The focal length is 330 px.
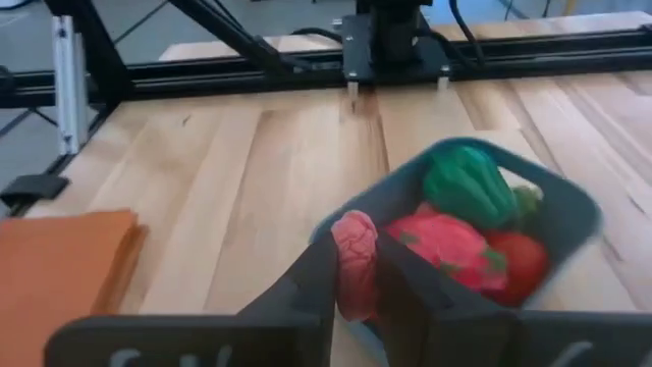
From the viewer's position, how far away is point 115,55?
1.340ft

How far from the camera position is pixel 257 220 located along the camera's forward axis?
0.273 m

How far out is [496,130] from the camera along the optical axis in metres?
0.332

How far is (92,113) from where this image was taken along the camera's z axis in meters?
0.399

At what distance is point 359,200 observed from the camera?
0.667ft

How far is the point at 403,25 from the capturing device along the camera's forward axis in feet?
1.223

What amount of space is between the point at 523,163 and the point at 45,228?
0.359 m

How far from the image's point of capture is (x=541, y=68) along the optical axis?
39.6cm

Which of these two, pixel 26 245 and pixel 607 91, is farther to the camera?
pixel 607 91

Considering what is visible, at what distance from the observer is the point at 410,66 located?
1.284 ft

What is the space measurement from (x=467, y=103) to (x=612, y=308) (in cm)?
23.9

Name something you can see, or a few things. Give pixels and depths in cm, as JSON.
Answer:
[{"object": "tupperware", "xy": [571, 220], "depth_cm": 19.3}]

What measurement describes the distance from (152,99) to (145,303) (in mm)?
306

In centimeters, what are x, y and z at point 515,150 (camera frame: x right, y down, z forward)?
(18.1, -3.4, 30.9)

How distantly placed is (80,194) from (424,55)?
0.405 metres

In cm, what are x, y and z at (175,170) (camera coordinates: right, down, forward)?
(-14.7, -1.5, 32.9)

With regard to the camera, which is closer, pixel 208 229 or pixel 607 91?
pixel 208 229

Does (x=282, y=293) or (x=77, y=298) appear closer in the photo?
(x=282, y=293)
